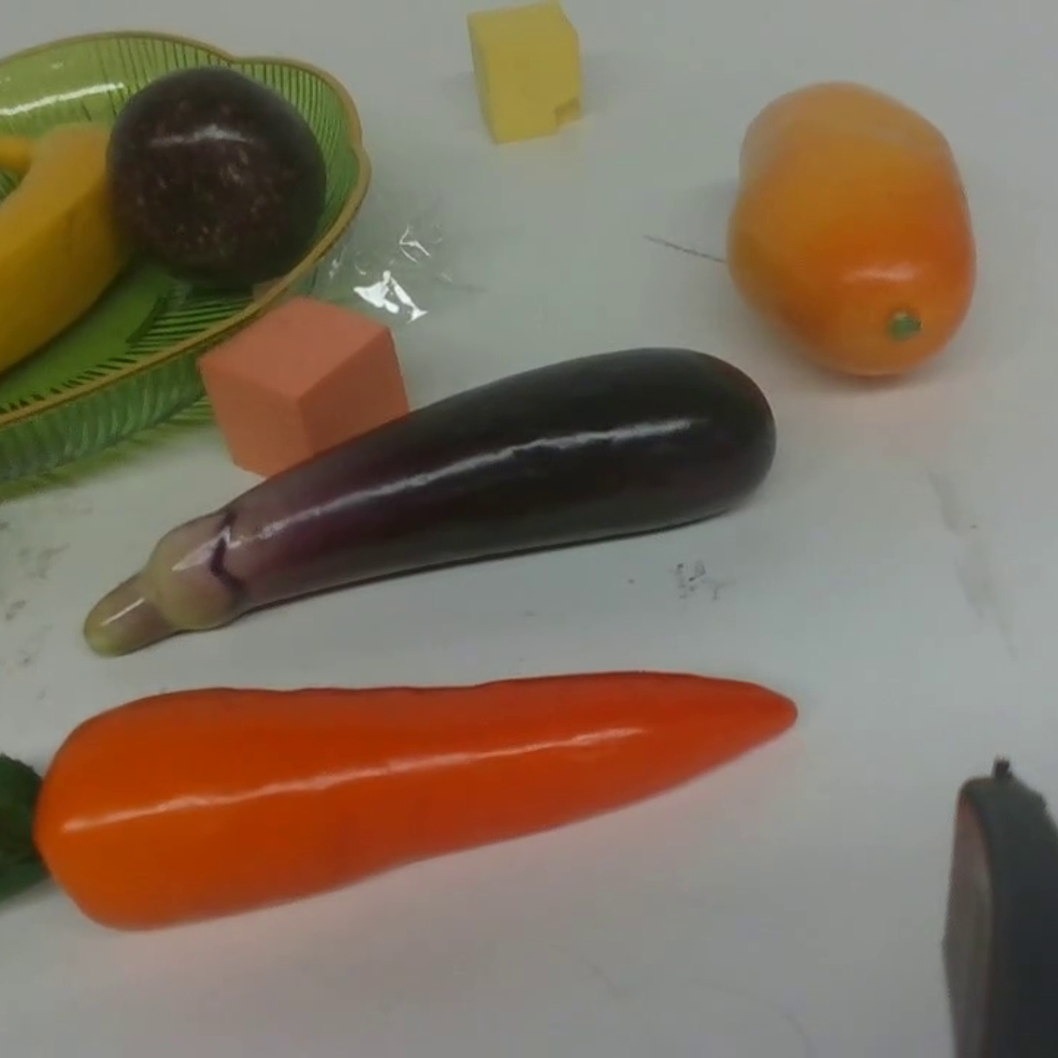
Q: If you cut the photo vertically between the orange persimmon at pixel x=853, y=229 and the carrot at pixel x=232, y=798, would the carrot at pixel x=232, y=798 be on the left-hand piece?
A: Yes.
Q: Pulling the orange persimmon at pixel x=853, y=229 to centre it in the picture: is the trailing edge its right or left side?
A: Right.
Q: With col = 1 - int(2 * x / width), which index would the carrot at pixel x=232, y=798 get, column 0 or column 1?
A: Column 1.
